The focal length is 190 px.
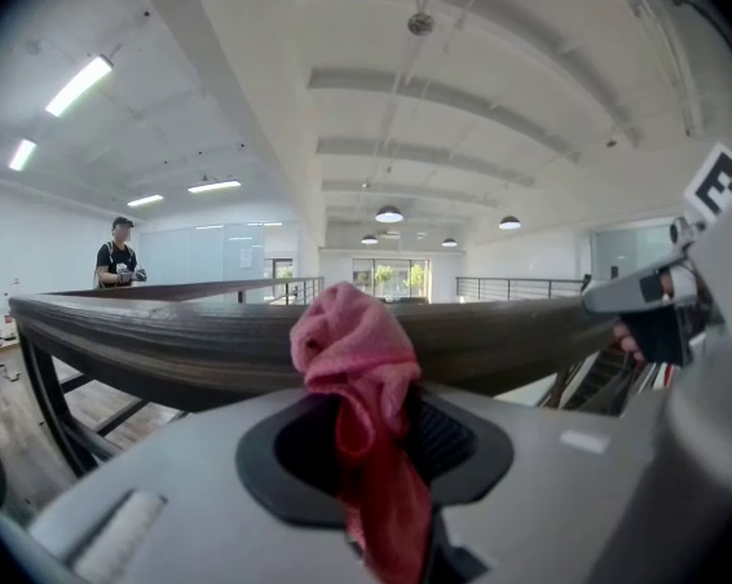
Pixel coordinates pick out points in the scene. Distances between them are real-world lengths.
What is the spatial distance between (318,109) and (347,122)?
55.9 cm

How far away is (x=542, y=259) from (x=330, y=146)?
19.250ft

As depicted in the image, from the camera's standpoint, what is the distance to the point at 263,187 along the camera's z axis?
4141mm

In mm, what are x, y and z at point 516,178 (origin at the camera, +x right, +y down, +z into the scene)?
(3849, -2840, 3697)

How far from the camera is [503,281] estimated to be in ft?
17.934

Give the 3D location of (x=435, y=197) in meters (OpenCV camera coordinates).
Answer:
(1.962, -2.680, 4.917)

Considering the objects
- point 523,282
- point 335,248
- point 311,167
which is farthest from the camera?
point 335,248

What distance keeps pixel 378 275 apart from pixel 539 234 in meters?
5.563

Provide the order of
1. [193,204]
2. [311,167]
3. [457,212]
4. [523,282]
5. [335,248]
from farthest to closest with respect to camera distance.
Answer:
[335,248] → [457,212] → [523,282] → [193,204] → [311,167]

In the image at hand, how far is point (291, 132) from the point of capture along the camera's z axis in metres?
1.717

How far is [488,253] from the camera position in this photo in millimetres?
5961

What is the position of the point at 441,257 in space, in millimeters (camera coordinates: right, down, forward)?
(3021, -1357, 7318)

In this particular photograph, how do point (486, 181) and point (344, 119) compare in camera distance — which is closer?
point (344, 119)

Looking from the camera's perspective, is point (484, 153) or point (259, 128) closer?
point (259, 128)

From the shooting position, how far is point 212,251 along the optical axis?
4049 mm

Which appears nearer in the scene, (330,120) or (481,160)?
(330,120)

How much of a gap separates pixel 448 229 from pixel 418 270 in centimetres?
204.4

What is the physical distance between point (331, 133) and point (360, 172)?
139.3 cm

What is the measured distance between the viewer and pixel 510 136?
8.110 feet

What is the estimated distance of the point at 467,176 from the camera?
408.8cm

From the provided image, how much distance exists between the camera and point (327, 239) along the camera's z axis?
695.1 centimetres

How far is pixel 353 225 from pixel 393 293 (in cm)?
310.6

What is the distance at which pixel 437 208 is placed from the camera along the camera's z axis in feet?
19.844
